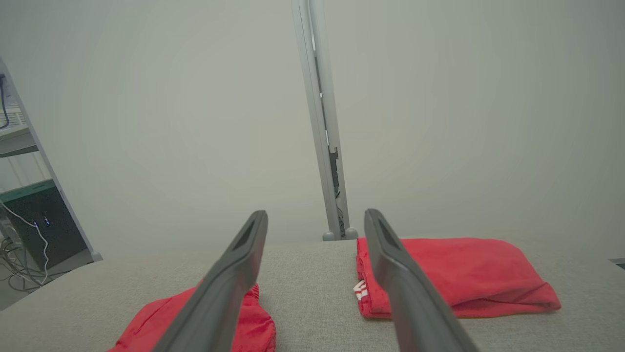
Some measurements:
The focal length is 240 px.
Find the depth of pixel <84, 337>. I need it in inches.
12.0in

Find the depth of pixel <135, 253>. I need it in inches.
36.3in

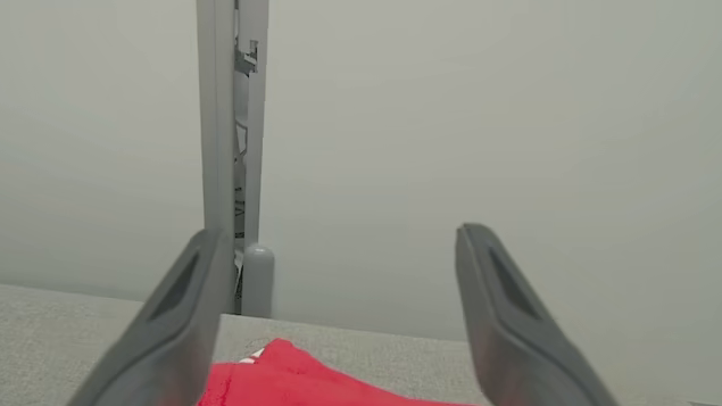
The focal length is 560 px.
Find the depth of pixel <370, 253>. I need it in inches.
27.6in

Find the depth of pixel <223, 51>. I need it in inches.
22.7in

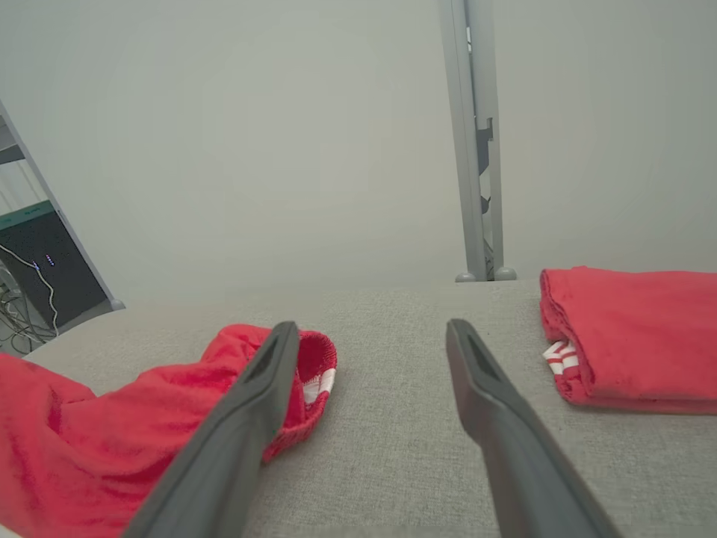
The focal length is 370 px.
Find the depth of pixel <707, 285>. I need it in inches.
9.8in

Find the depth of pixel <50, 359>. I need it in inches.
18.3in

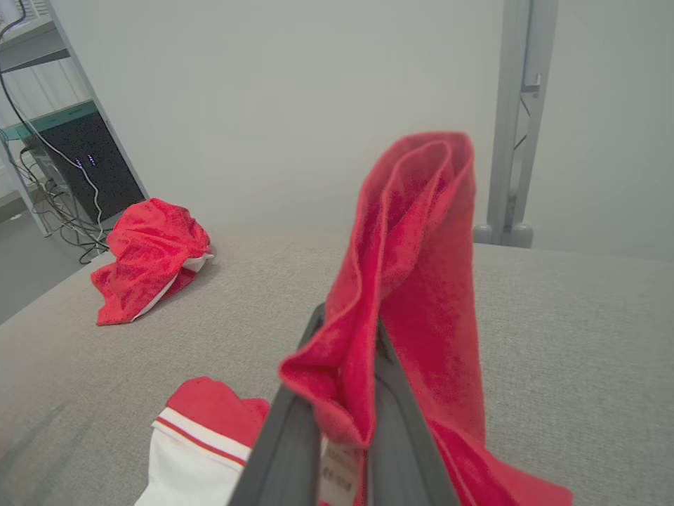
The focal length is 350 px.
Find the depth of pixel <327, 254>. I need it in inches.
18.0in

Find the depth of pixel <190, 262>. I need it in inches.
16.6in

